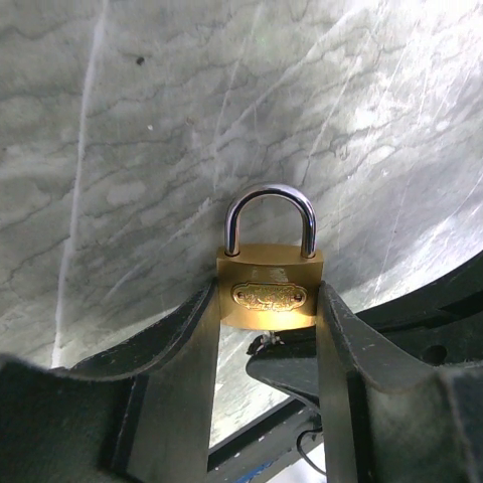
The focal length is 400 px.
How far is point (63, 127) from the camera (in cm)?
8.6
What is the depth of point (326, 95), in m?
0.127
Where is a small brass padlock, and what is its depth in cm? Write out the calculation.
Pixel: (270, 282)
Edge pixels: (217, 257), (322, 257)
Apparent span = 322 − 217 = 105 px
Real span ≈ 3.6 cm
Distance from the camera = focal length × real span ÷ apparent span = 400 × 3.6 ÷ 105 = 13.7 cm
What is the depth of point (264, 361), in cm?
16.8
